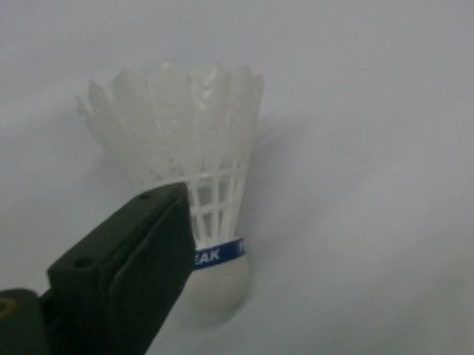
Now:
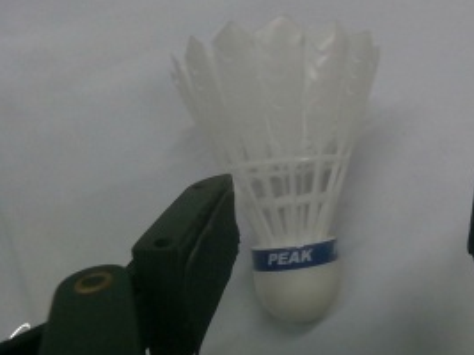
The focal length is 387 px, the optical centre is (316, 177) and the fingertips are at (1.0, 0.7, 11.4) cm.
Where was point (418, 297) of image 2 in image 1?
[321, 278]
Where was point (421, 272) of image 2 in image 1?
[323, 257]
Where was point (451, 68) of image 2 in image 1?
[336, 81]
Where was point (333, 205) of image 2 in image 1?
[235, 210]
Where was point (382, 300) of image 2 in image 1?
[290, 285]
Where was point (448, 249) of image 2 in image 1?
[345, 236]
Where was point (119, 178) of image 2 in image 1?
[36, 205]
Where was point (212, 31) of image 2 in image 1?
[109, 74]
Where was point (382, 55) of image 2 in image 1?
[266, 80]
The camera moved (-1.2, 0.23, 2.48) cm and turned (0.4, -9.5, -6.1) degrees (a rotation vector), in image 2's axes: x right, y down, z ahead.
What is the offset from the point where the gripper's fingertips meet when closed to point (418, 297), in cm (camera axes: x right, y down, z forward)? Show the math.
Same point in image 1: (321, 278)
Lens distortion: small
Without the rotation = (321, 278) rotated by (-0.4, 9.5, 6.1) degrees = (375, 286)
Disparity in x = 375 - 418 = -43 px
Pixels from centre = 375 - 316 = 59 px
Depth = (focal length * move right - pixels from centre * move ahead) / disparity = (387 * (-1.2) - 59 * 2.48) / (-43) = (-464.4 - 146.32) / (-43) = -610.72 / (-43) = 14.2 cm
Right of the camera = (x - centre x) * depth / focal length = (418 - 316) * 14.2 / 387 = 3.7 cm
Down from the camera = (y - centre y) * depth / focal length = (297 - 177) * 14.2 / 387 = 4.4 cm
Offset = (right, down, depth) - fingertips = (3.7, 4.4, 14.2) - (1.0, 0.7, 11.4) = (2.7, 3.7, 2.8) cm
Between the fingers? no
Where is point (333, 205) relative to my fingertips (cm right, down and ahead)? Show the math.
Same point in image 1: (235, 210)
Lens distortion: small
Without the rotation = (235, 210) rotated by (-0.4, 9.5, 6.1) degrees = (297, 207)
Disparity in x = 297 - 333 = -36 px
Pixels from centre = 297 - 316 = -19 px
Depth = (focal length * move right - pixels from centre * move ahead) / disparity = (387 * (-1.2) - (-19) * 2.48) / (-36) = (-464.4 - (-47.12)) / (-36) = -417.28 / (-36) = 11.6 cm
Right of the camera = (x - centre x) * depth / focal length = (333 - 316) * 11.6 / 387 = 0.5 cm
Down from the camera = (y - centre y) * depth / focal length = (205 - 177) * 11.6 / 387 = 0.8 cm
Offset = (right, down, depth) - fingertips = (0.5, 0.8, 11.6) - (1.0, 0.7, 11.4) = (-0.5, 0.1, 0.2) cm
Between the fingers? yes
